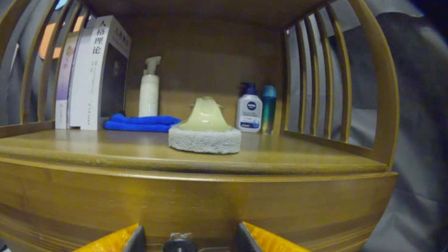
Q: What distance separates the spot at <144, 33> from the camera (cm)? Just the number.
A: 45.4
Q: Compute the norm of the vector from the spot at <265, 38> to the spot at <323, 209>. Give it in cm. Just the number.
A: 53.4
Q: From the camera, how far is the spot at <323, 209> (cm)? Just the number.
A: 15.0
